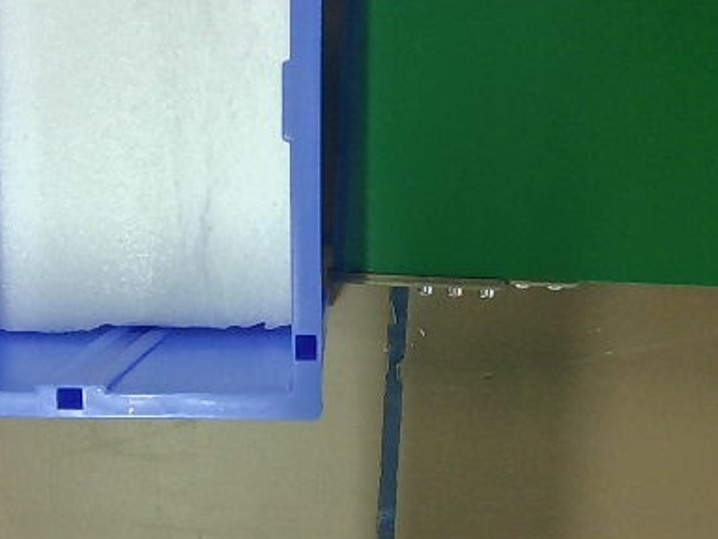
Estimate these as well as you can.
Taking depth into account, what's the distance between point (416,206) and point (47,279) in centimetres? 19.5
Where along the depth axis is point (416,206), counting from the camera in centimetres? 40.0
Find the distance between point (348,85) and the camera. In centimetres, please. 39.6
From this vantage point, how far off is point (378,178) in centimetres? 39.9
